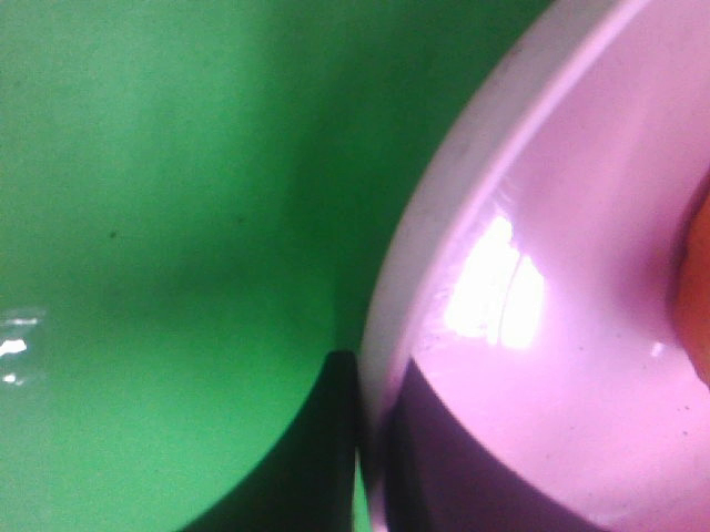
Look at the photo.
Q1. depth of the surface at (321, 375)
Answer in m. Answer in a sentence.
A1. The depth is 0.103 m.

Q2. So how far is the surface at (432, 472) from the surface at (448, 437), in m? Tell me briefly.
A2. Looks like 0.012 m.

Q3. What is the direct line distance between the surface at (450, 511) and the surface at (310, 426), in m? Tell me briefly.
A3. roughly 0.027 m

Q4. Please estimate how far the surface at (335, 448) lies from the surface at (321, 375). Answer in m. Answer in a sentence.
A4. That's roughly 0.024 m.

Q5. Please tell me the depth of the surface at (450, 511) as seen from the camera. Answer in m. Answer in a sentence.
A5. It's about 0.065 m away.

